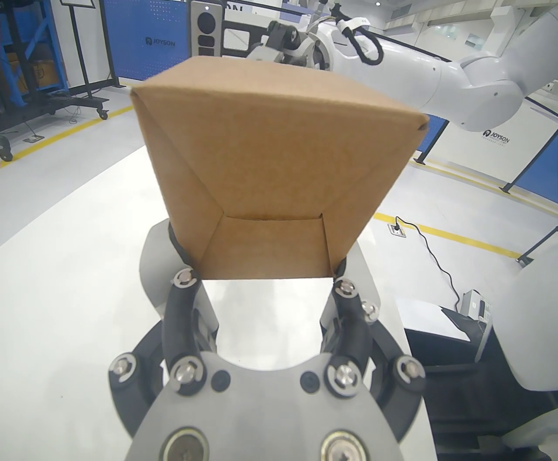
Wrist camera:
Prompt: I need to know: is the spot at (52, 85) over 3900 mm from the camera? Reply YES or NO.
Response: NO

Prompt: I need to know: is the spot at (285, 59) over 420 mm from the camera? Reply YES or NO.
Response: NO

Prompt: I need to know: is the spot at (69, 225) over 200 mm from the camera? Reply YES or NO.
Response: YES

